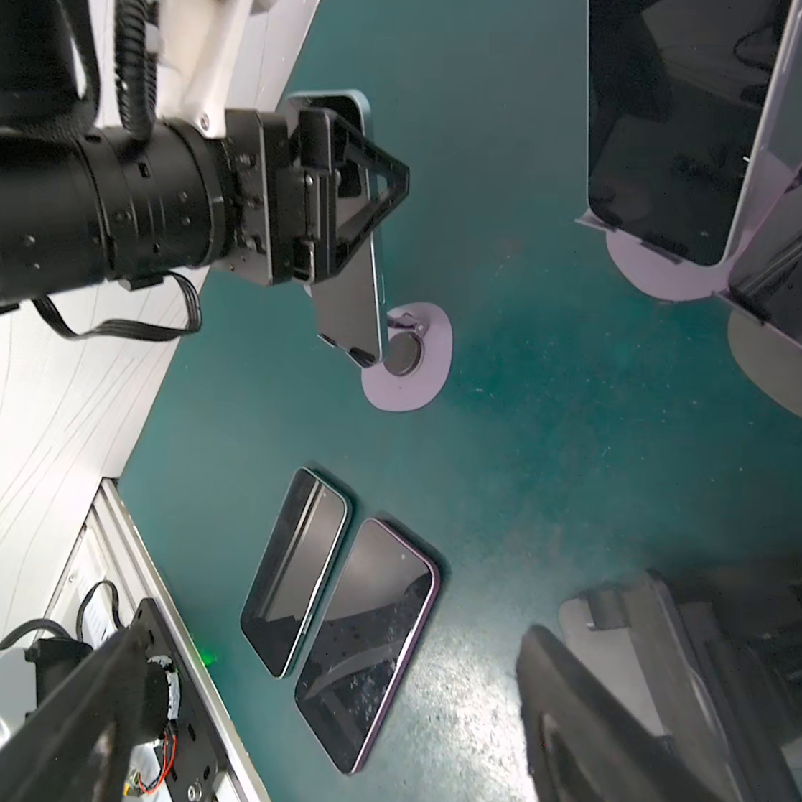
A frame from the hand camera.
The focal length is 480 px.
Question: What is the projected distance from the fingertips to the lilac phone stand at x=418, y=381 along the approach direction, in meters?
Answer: The gripper's remaining advance to be level with the lilac phone stand at x=418, y=381 is 0.263 meters.

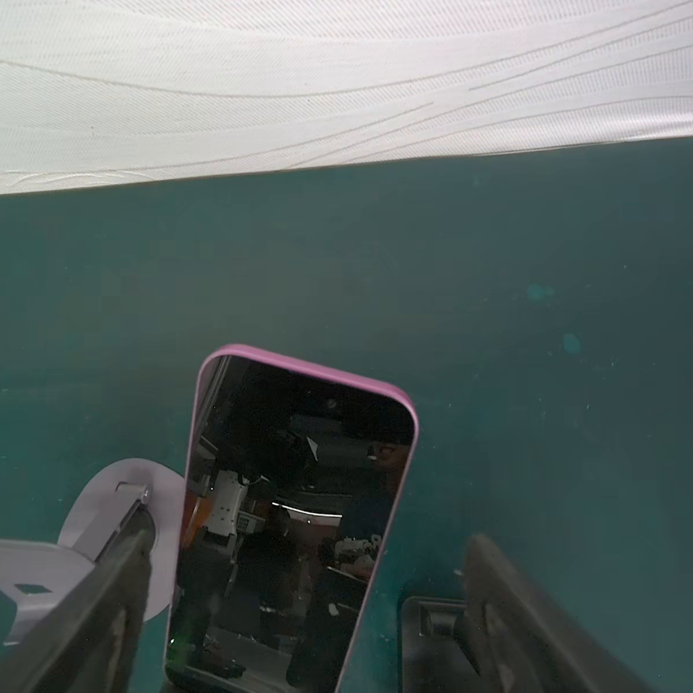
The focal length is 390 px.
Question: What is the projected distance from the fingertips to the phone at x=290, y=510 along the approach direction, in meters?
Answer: The gripper's remaining advance to be level with the phone at x=290, y=510 is 0.030 meters.

